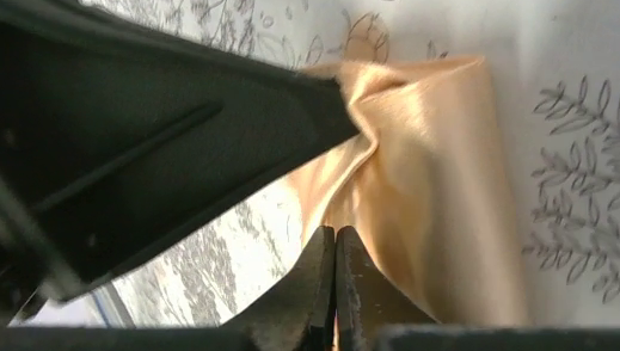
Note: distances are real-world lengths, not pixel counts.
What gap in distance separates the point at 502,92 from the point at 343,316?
64 millimetres

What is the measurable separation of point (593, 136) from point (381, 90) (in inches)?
1.91

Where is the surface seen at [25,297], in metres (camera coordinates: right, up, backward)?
(-0.064, -0.028, -0.120)

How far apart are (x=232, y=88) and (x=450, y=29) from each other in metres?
0.054

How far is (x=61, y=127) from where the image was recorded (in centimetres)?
12.3

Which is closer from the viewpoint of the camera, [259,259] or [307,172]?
[307,172]

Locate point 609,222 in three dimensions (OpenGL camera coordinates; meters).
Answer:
(0.061, -0.010, -0.100)

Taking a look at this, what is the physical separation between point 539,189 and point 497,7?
41mm

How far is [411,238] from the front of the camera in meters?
0.120

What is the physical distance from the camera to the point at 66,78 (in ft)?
0.393

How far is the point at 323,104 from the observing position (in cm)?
13.0

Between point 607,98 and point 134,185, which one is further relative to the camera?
point 134,185

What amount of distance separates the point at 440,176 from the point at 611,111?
36 mm

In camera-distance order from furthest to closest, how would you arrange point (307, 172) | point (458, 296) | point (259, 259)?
point (259, 259) > point (307, 172) > point (458, 296)

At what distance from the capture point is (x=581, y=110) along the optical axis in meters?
0.100

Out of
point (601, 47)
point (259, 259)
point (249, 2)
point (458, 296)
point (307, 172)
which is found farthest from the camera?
point (259, 259)

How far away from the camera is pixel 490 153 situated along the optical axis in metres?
0.113

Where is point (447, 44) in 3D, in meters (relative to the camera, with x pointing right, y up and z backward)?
(0.033, 0.032, -0.123)

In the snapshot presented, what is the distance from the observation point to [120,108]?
0.124m

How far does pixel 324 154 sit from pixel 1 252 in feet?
0.259

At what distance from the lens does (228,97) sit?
0.414 feet

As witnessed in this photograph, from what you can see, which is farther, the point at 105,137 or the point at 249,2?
the point at 249,2

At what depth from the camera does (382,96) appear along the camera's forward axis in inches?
4.68
